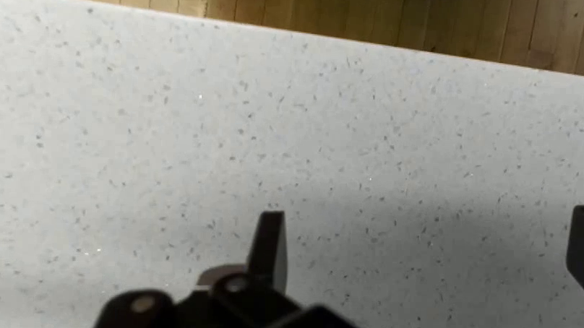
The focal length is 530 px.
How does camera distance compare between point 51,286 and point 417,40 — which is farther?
point 417,40

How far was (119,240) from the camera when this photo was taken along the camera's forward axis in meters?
0.290

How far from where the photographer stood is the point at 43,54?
0.276 m

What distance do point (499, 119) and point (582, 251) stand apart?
15.6 cm

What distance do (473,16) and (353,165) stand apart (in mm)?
894

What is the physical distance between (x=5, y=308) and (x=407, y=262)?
220 mm

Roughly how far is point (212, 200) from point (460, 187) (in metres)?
0.138

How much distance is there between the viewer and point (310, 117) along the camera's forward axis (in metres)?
0.286

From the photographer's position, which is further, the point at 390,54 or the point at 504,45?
the point at 504,45

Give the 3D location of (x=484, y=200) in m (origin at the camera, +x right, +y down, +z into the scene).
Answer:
(0.110, 0.021, 0.296)

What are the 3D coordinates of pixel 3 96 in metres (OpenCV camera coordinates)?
(-0.145, -0.034, 0.278)

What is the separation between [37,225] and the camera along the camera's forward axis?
288 mm

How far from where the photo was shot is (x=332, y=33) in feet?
3.461

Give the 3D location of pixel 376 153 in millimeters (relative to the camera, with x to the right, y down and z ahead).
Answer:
(47, -6, 290)

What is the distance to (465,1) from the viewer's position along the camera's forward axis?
1.058 metres

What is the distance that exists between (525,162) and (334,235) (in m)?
0.117

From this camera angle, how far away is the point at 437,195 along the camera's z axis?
0.294 meters

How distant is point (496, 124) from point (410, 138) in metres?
0.050

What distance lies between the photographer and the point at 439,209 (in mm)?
296

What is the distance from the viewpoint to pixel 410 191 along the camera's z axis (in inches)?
11.56
